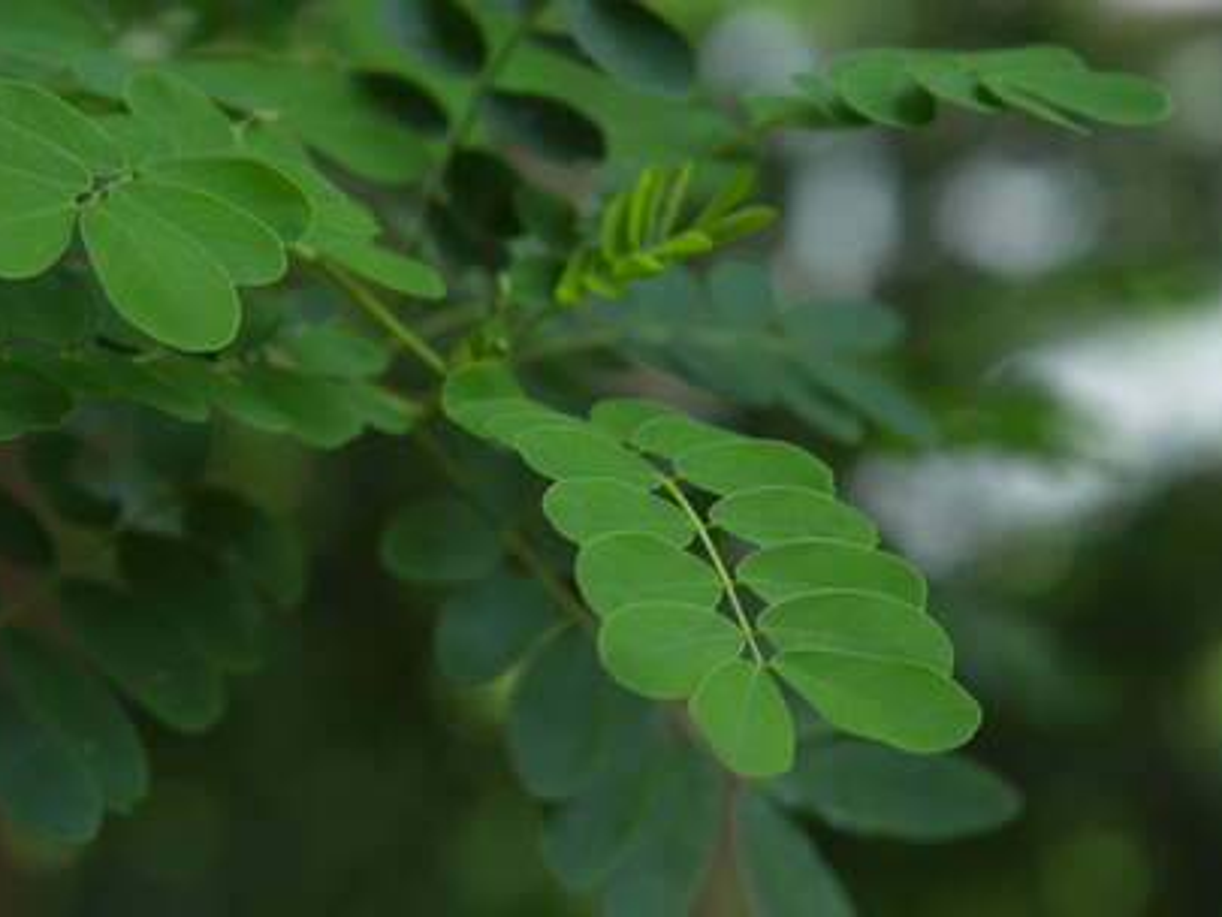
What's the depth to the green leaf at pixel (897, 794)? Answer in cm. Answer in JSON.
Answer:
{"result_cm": 34.4}
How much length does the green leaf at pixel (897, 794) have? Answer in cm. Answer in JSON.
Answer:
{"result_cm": 3.3}
